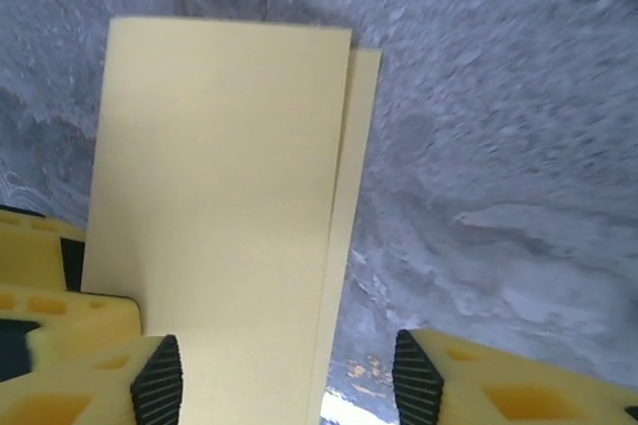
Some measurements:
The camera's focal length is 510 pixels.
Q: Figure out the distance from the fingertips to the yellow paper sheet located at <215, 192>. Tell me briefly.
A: The distance separating the yellow paper sheet located at <215, 192> from the fingertips is 70 millimetres.
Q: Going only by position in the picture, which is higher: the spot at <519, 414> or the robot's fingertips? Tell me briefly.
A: The robot's fingertips are higher in the picture.
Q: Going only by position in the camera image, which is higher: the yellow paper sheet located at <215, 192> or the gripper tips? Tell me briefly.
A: In the camera image, the yellow paper sheet located at <215, 192> appears higher than the gripper tips.
